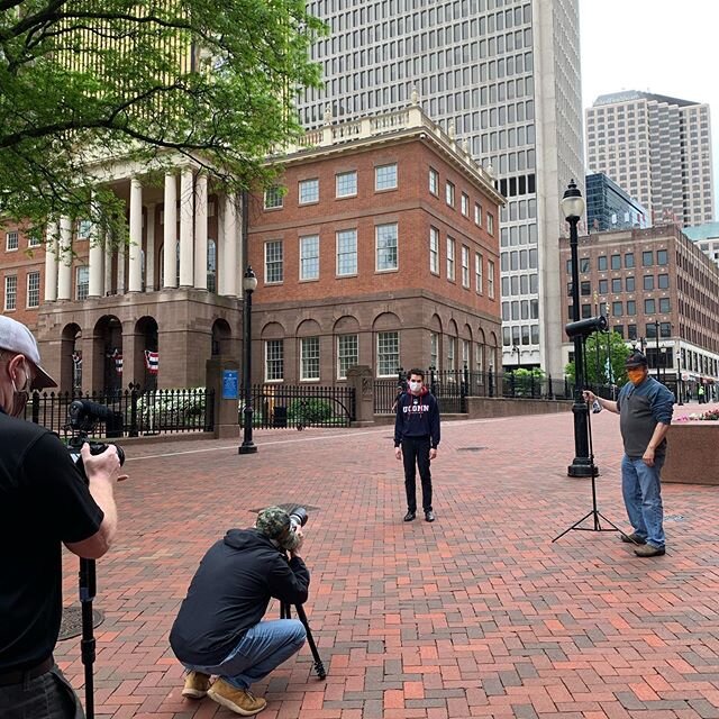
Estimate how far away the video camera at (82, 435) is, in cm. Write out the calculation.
Edges: (84, 399), (84, 477)
Actual size ≈ 30.3 cm
Size in pixels = 477 - 399 = 78 px
Focal length ≈ 670 px
Depth = focal length × actual size / size in pixels = 670 × 30.3 / 78 = 260.3 cm
